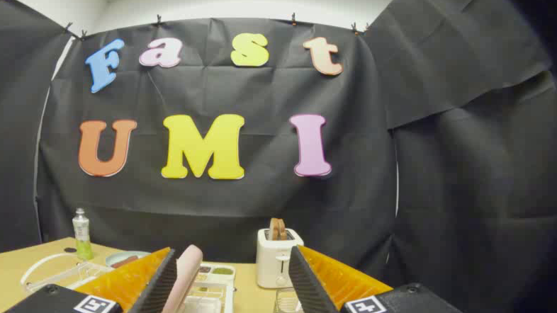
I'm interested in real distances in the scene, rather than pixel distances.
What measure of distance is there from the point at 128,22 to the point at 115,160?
103.1 centimetres

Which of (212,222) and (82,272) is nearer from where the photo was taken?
(82,272)

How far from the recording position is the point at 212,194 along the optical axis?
2.804 feet

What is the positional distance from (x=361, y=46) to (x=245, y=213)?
1186 millimetres

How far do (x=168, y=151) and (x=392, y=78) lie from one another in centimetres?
111.3

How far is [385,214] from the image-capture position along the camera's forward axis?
0.947 m

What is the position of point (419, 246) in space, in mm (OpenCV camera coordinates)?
(611, 411, 736)

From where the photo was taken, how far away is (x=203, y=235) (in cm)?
81.3

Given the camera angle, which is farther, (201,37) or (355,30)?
(355,30)

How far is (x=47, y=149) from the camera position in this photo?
0.686m

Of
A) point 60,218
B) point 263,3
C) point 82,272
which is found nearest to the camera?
point 82,272

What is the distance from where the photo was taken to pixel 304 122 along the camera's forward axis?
0.982 m

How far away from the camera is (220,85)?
0.934 meters

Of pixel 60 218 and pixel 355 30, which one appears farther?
pixel 355 30

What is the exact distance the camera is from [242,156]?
0.902 meters

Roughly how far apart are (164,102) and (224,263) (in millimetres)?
794

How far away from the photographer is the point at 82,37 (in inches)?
31.83

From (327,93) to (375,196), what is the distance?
57.9 centimetres

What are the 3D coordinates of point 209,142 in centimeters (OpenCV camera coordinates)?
(-27.5, -6.5, 88.7)

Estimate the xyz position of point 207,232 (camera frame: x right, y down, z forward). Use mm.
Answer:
(-270, 345, 819)

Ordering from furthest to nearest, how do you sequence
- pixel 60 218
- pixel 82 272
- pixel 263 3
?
pixel 263 3, pixel 60 218, pixel 82 272

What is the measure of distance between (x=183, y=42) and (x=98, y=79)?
0.489 metres

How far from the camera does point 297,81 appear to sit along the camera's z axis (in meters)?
1.006
